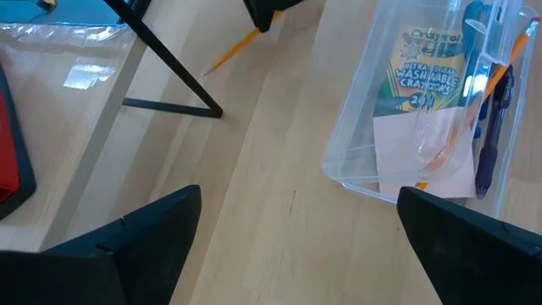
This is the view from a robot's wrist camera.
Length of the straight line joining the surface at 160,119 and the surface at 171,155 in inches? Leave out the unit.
2.3

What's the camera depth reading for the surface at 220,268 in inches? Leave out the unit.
10.9

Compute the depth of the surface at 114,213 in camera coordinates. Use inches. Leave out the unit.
13.0

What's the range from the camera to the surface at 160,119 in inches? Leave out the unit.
14.2

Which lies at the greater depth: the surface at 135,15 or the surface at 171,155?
surface at 171,155

